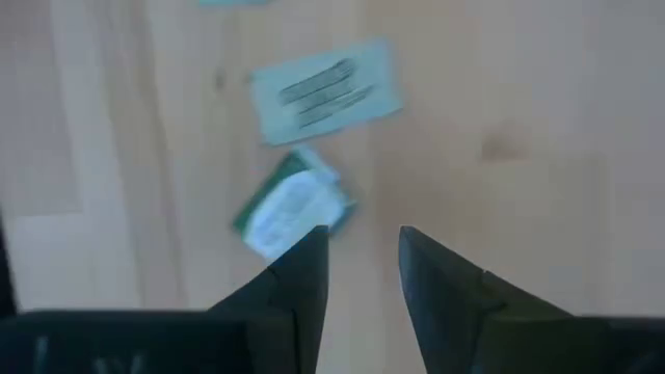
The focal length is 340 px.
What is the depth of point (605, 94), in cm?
13.5
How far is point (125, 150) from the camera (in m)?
0.157
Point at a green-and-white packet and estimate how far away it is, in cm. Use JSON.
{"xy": [291, 212], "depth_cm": 15.2}
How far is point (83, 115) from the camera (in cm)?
15.7
